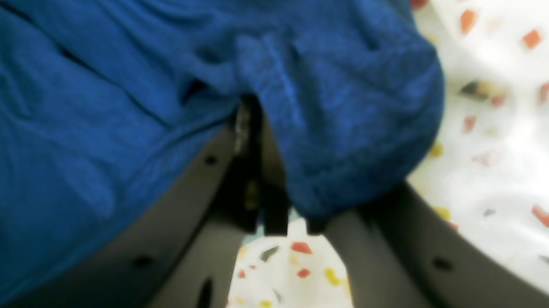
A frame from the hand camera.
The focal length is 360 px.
Prompt: how far is point (x=199, y=231) from point (x=448, y=175) in real life
Response: 14.8cm.

Prompt: How far into the scene is point (x=534, y=43), counting from the camera?
Response: 14.0cm.

Prompt: Next: point (x=473, y=88) or point (x=199, y=231), which is closer to the camera?
Response: Point (x=199, y=231).

Prompt: i need the depth for point (x=448, y=175)
Response: 17.5cm.

Prompt: For this image, determine the depth of point (x=538, y=71).
Response: 14.4cm.

Prompt: Estimate the distance from the camera to point (x=470, y=152).
Response: 16.7cm.

